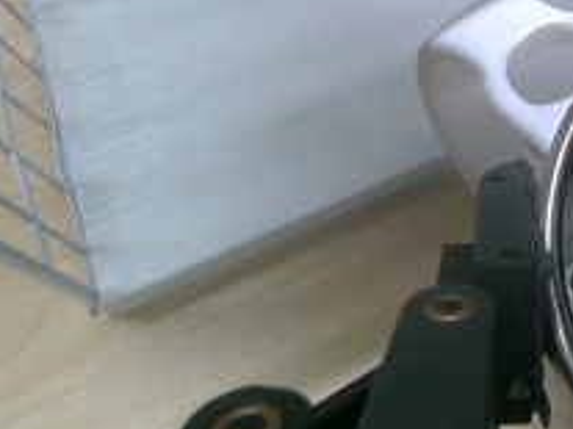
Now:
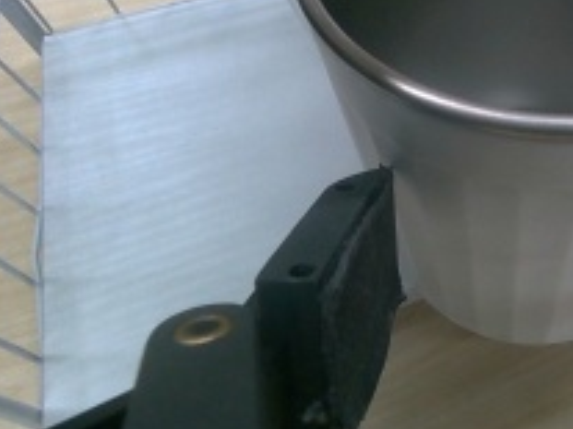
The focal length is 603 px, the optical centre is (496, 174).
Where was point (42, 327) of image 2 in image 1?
[81, 225]
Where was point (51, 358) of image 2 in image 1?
[95, 249]
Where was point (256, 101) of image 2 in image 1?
[244, 19]
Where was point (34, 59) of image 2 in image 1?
out of view
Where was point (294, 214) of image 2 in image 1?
[295, 117]
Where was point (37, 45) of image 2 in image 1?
out of view
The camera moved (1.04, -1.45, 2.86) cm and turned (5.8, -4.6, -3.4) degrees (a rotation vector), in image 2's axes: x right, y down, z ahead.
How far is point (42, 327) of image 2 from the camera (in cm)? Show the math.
Match in image 1: (81, 225)
Lens distortion: small
Corrected for the turn = (81, 225) rotated by (-5.8, 4.6, 3.4) degrees = (141, 261)
Disparity in x = 141 - 42 = 99 px
Pixels from centre = 141 - 496 = -355 px
Depth = (focal length * move right - pixels from centre * move ahead) / disparity = (603 * 1.04 - (-355) * 2.86) / 99 = (627.12 - (-1015.3)) / 99 = 1642.42 / 99 = 16.6 cm
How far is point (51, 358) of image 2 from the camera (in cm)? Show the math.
Match in image 1: (95, 249)
Lens distortion: small
Corrected for the turn = (95, 249) rotated by (-5.8, 4.6, 3.4) degrees = (151, 285)
Disparity in x = 151 - 51 = 100 px
Pixels from centre = 151 - 496 = -345 px
Depth = (focal length * move right - pixels from centre * move ahead) / disparity = (603 * 1.04 - (-345) * 2.86) / 100 = (627.12 - (-986.7)) / 100 = 1613.82 / 100 = 16.1 cm
